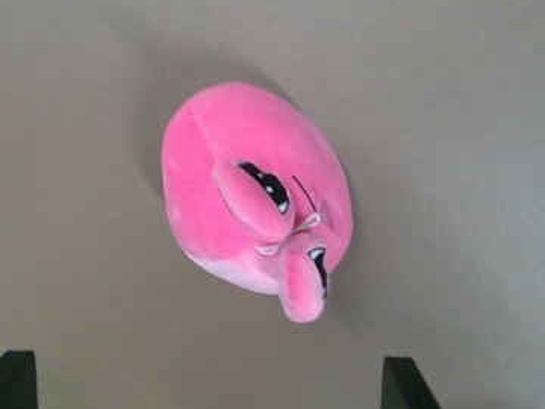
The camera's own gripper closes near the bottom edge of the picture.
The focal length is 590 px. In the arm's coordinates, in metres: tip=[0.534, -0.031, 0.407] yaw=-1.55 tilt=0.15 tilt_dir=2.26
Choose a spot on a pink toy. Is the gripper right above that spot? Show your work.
Pink toy: at (258, 194)
Spot straight below the gripper: (270, 208)
Error right in the image ≈ -0.008 m
Error up in the image ≈ 0.007 m
Image right, in the arm's axes = (cos(yaw), sin(yaw)) = (cos(-1.55), sin(-1.55)) = (0.021, -1.000)
Image up, in the arm's axes = (-sin(yaw), cos(yaw)) = (1.000, 0.021)
Move = error right * image right + error up * image up = -0.008 * (0.021, -1.000) + 0.007 * (1.000, 0.021) = (0.007, 0.008) m
Target = tip + move = (0.534, -0.031) + (0.007, 0.008) = (0.541, -0.023) m
Length of the move = sqrt(0.007^2 + 0.008^2) = 0.011 m
Lined up (within 0.02 m)? 0.011 < 0.02, so yes
